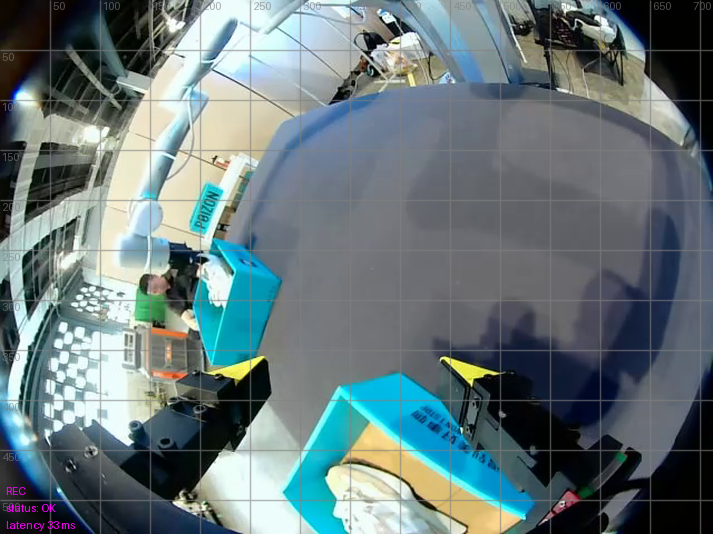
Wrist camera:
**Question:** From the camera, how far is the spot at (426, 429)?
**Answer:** Approximately 0.215 m.

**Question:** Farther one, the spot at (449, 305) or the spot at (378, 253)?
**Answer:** The spot at (378, 253) is the more distant one.

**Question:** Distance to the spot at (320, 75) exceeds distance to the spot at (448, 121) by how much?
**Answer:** Just about 1.469 m.

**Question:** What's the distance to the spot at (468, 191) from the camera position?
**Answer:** Roughly 0.347 m.

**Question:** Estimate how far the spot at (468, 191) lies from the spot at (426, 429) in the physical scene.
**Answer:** The distance is about 0.359 m.

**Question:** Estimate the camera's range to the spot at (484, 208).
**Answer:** About 0.326 m from the camera.

